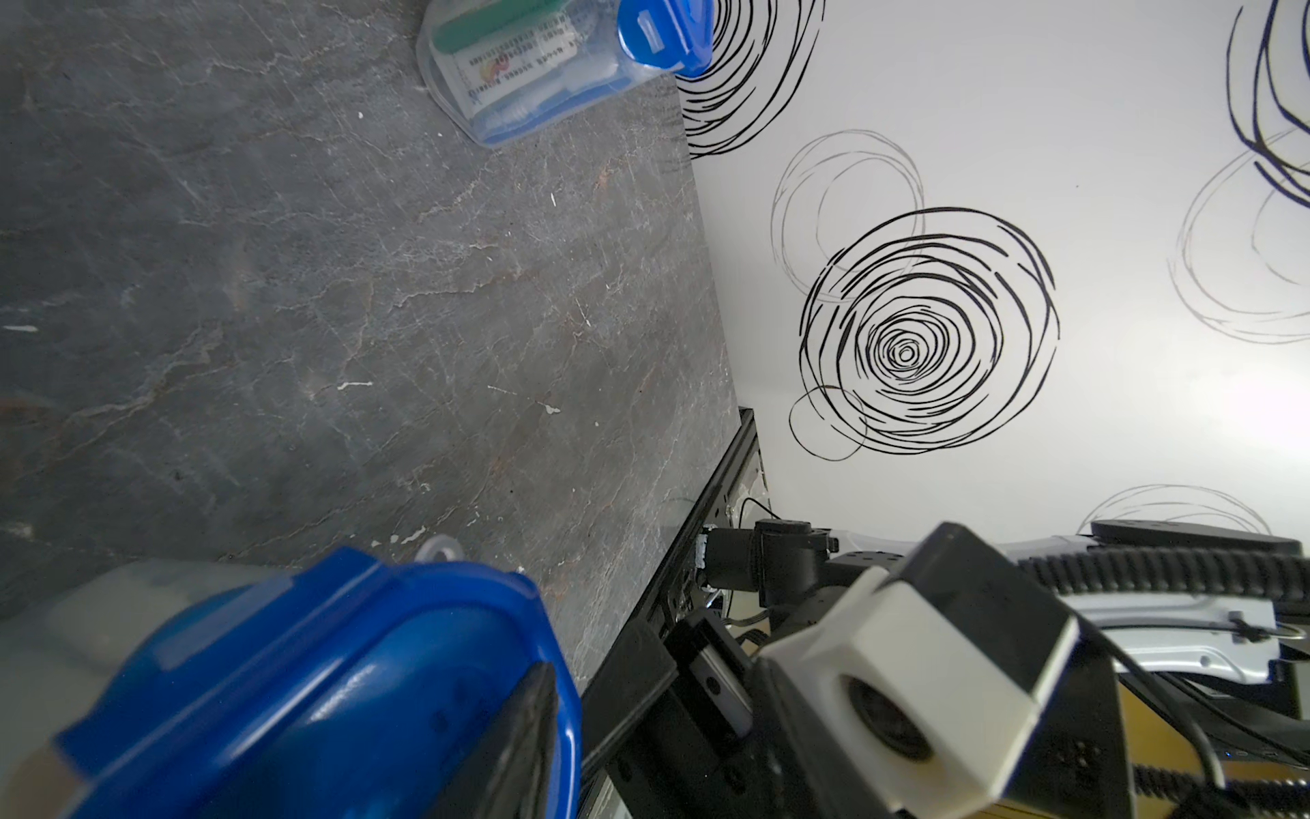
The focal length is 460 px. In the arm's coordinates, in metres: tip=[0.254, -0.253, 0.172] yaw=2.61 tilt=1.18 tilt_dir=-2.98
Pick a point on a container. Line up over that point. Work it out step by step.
Container: at (516, 61)
Spot straight below the gripper: (264, 595)
Error right in the image: about 0.055 m
Error up in the image: about 0.239 m
Image right, in the arm's axes = (cos(yaw), sin(yaw)) = (cos(2.61), sin(2.61)) = (-0.862, 0.507)
Image up, in the arm's axes = (-sin(yaw), cos(yaw)) = (-0.507, -0.862)
Move = error right * image right + error up * image up = 0.055 * (-0.862, 0.507) + 0.239 * (-0.507, -0.862) = (-0.169, -0.178) m
Goal = tip + move = (0.254, -0.253) + (-0.169, -0.178) = (0.085, -0.431) m
Length of the move = sqrt((-0.169)^2 + (-0.178)^2) = 0.245 m
Lined up to begin with (within 0.02 m)? 0.245 >= 0.02, so no
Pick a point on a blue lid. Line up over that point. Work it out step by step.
Blue lid: at (316, 695)
Spot straight below the gripper: (264, 595)
Error right in the image: about -0.052 m, ignoring height (the point only appears right of the landing spot because of the viewpoint)
Error up in the image: about 0.009 m, ignoring height (the point only appears below the landing spot because of the viewpoint)
Image right, in the arm's axes = (cos(yaw), sin(yaw)) = (cos(2.61), sin(2.61)) = (-0.862, 0.507)
Image up, in the arm's axes = (-sin(yaw), cos(yaw)) = (-0.507, -0.862)
Move = error right * image right + error up * image up = -0.052 * (-0.862, 0.507) + 0.009 * (-0.507, -0.862) = (0.040, -0.034) m
Goal = tip + move = (0.254, -0.253) + (0.040, -0.034) = (0.294, -0.287) m
Length of the move = sqrt(0.040^2 + (-0.034)^2) = 0.052 m
Lined up to begin with (within 0.02 m)? 0.052 >= 0.02, so no
